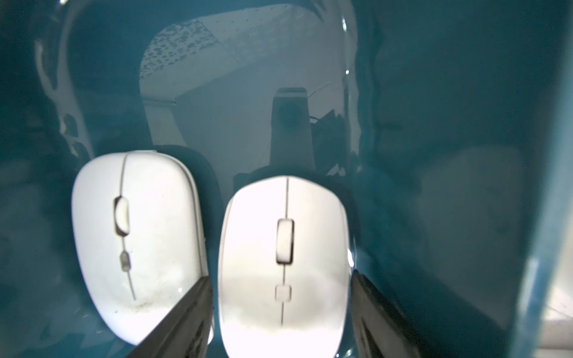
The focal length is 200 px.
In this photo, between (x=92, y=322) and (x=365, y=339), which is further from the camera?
(x=92, y=322)

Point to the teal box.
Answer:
[449, 123]

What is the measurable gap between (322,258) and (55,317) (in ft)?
0.405

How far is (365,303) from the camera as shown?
8.4 cm

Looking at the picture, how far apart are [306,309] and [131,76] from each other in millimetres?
124

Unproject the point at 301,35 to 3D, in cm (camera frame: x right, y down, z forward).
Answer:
(0.8, -5.6, 8.7)

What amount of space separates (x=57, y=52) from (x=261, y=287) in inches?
5.12

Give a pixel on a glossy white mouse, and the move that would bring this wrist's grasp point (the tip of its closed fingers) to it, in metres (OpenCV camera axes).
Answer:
(285, 201), offset (0.001, -0.040, -0.011)

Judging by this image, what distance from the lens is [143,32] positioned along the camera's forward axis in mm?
87

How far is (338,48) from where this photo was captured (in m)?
0.087

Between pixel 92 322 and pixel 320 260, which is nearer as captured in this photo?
pixel 320 260

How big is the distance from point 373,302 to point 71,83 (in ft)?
0.521

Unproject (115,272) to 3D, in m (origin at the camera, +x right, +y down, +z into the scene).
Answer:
(-0.074, 0.041, 0.089)

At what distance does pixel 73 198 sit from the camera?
0.289 feet

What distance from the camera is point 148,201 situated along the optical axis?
0.085m

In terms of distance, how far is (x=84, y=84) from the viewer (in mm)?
93

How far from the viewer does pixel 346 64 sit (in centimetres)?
8.8

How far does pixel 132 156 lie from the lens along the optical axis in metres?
0.088
